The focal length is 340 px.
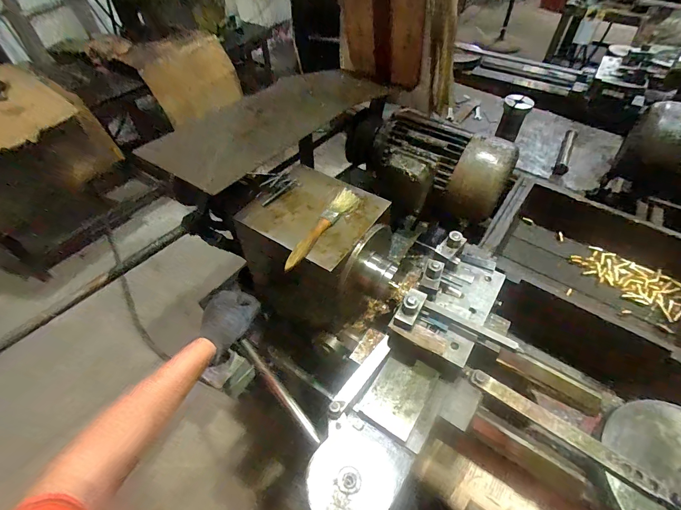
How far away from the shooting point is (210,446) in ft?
3.987

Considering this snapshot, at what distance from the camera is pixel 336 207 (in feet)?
1.571

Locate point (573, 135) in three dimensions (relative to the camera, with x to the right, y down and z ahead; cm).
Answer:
(60.2, -30.8, 89.0)

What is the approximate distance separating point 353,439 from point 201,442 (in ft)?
3.368

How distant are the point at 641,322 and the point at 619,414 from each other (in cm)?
29.5

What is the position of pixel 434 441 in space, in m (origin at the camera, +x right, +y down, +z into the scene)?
(0.149, 0.295, 0.546)

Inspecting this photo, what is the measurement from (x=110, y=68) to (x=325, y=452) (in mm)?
2110

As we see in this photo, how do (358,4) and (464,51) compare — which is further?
(464,51)

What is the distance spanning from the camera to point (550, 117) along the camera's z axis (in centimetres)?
98.6

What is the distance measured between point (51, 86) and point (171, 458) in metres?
1.559

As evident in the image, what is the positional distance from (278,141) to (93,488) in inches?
37.24

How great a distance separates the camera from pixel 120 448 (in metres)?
0.349

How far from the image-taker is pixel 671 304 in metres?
0.681

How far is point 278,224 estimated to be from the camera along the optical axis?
0.477 m

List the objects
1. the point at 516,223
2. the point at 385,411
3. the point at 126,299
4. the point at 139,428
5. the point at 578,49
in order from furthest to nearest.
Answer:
1. the point at 578,49
2. the point at 126,299
3. the point at 516,223
4. the point at 385,411
5. the point at 139,428

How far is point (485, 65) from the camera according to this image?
1177 mm

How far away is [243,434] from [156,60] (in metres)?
1.599

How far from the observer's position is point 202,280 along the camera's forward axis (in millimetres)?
1637

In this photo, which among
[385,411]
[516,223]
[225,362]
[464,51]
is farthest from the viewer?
[464,51]

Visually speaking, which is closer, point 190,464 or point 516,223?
point 516,223

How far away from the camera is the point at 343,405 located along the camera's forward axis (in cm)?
44.0

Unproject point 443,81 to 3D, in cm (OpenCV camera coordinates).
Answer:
(22.7, -38.1, 75.9)

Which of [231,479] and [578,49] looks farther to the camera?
[578,49]
